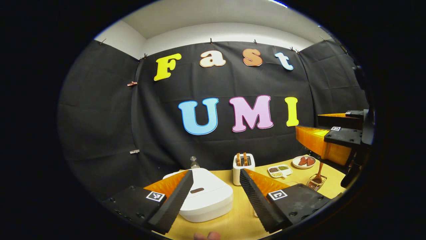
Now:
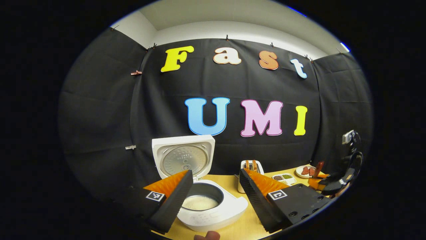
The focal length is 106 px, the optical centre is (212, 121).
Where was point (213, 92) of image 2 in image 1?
[202, 94]
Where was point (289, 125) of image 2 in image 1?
[279, 117]
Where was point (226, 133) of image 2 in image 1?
[219, 130]
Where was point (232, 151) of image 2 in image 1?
[227, 147]
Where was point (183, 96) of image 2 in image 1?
[176, 100]
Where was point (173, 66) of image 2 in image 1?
[164, 74]
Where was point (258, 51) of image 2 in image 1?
[241, 50]
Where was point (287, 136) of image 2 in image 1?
[280, 128]
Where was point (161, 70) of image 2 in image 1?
[154, 79]
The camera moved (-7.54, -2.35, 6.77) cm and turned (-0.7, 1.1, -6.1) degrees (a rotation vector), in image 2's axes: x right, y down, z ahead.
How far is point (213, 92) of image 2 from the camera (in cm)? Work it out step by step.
Match in image 1: (202, 94)
Lens distortion: too large to triangulate
Depth ≈ 76.7 cm
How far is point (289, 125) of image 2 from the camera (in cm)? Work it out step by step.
Match in image 1: (279, 117)
Lens distortion: too large to triangulate
Depth ≈ 71.1 cm
